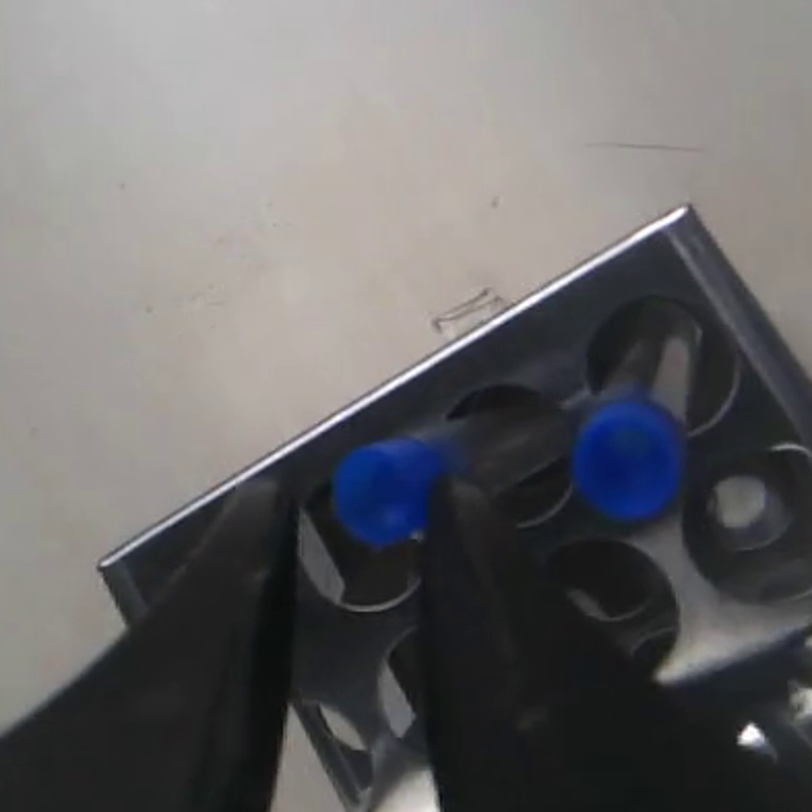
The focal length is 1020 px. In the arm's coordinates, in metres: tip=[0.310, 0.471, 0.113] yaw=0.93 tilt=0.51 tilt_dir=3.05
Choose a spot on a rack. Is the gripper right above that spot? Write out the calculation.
Rack: at (596, 288)
Going straight down, the gripper lands at: (362, 551)
Offset right in the image: about 0.026 m
Offset up in the image: about 0.033 m
Image right, in the arm's axes = (cos(yaw), sin(yaw)) = (cos(0.93), sin(0.93)) = (0.598, 0.802)
Image up, in the arm's axes = (-sin(yaw), cos(yaw)) = (-0.802, 0.598)
Move = offset right * image right + offset up * image up = 0.026 * (0.598, 0.802) + 0.033 * (-0.802, 0.598) = (-0.011, 0.041) m
Target = tip + move = (0.310, 0.471) + (-0.011, 0.041) = (0.299, 0.512) m
Length of the move = sqrt((-0.011)^2 + 0.041^2) = 0.042 m
Lined up (within 0.02 m)? 0.042 >= 0.02, so no
